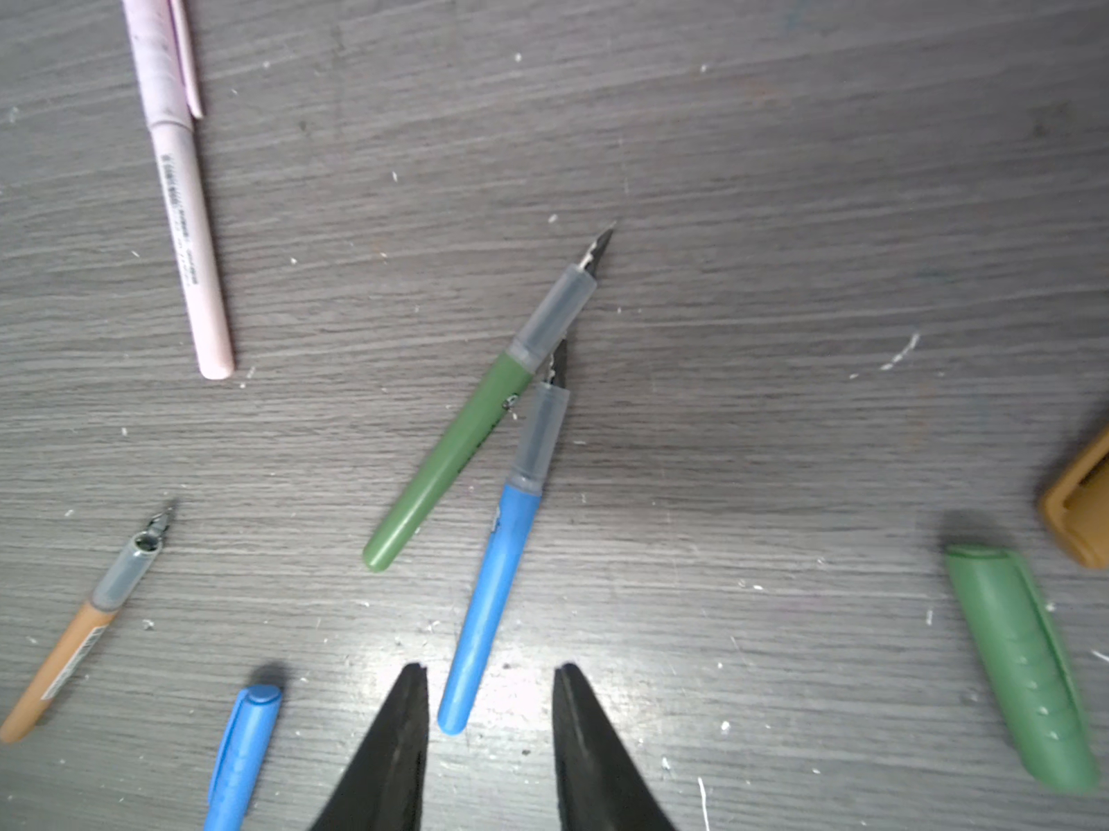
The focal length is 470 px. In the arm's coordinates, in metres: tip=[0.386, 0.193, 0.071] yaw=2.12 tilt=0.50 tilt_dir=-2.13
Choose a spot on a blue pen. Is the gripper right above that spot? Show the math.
Blue pen: at (525, 483)
Spot straight below the gripper: (542, 585)
Error right in the image ≈ -0.005 m
Error up in the image ≈ 0.032 m
Image right, in the arm's axes = (cos(yaw), sin(yaw)) = (cos(2.12), sin(2.12)) = (-0.522, 0.853)
Image up, in the arm's axes = (-sin(yaw), cos(yaw)) = (-0.853, -0.522)
Move = error right * image right + error up * image up = -0.005 * (-0.522, 0.853) + 0.032 * (-0.853, -0.522) = (-0.025, -0.021) m
New position = tip + move = (0.386, 0.193) + (-0.025, -0.021) = (0.361, 0.172) m
Length of the move = sqrt((-0.025)^2 + (-0.021)^2) = 0.033 m
Lined up (within 0.02 m)? 0.033 >= 0.02, so no
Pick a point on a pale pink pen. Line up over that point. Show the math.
Pale pink pen: at (164, 96)
Spot straight below the gripper: (542, 585)
Error right in the image ≈ -0.128 m
Error up in the image ≈ 0.151 m
Image right, in the arm's axes = (cos(yaw), sin(yaw)) = (cos(2.12), sin(2.12)) = (-0.522, 0.853)
Image up, in the arm's axes = (-sin(yaw), cos(yaw)) = (-0.853, -0.522)
Move = error right * image right + error up * image up = -0.128 * (-0.522, 0.853) + 0.151 * (-0.853, -0.522) = (-0.062, -0.188) m
New position = tip + move = (0.386, 0.193) + (-0.062, -0.188) = (0.324, 0.005) m
Length of the move = sqrt((-0.062)^2 + (-0.188)^2) = 0.198 m
Lined up before moving (within 0.02 m)? 0.198 >= 0.02, so no
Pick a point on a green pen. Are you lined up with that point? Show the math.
Green pen: at (543, 330)
Spot straight below the gripper: (542, 585)
Error right in the image ≈ 0.000 m
Error up in the image ≈ 0.075 m
Image right, in the arm's axes = (cos(yaw), sin(yaw)) = (cos(2.12), sin(2.12)) = (-0.522, 0.853)
Image up, in the arm's axes = (-sin(yaw), cos(yaw)) = (-0.853, -0.522)
Move = error right * image right + error up * image up = 0.000 * (-0.522, 0.853) + 0.075 * (-0.853, -0.522) = (-0.064, -0.039) m
New position = tip + move = (0.386, 0.193) + (-0.064, -0.039) = (0.322, 0.154) m
Length of the move = sqrt((-0.064)^2 + (-0.039)^2) = 0.075 m
Lined up (within 0.02 m)? 0.075 >= 0.02, so no
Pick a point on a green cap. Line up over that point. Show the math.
Green cap: at (1015, 633)
Spot straight below the gripper: (542, 585)
Error right in the image ≈ 0.119 m
Error up in the image ≈ 0.002 m
Image right, in the arm's axes = (cos(yaw), sin(yaw)) = (cos(2.12), sin(2.12)) = (-0.522, 0.853)
Image up, in the arm's axes = (-sin(yaw), cos(yaw)) = (-0.853, -0.522)
Move = error right * image right + error up * image up = 0.119 * (-0.522, 0.853) + 0.002 * (-0.853, -0.522) = (-0.064, 0.100) m
New position = tip + move = (0.386, 0.193) + (-0.064, 0.100) = (0.322, 0.293) m
Length of the move = sqrt((-0.064)^2 + 0.100^2) = 0.119 m
Lined up before moving (within 0.02 m)? 0.119 >= 0.02, so no
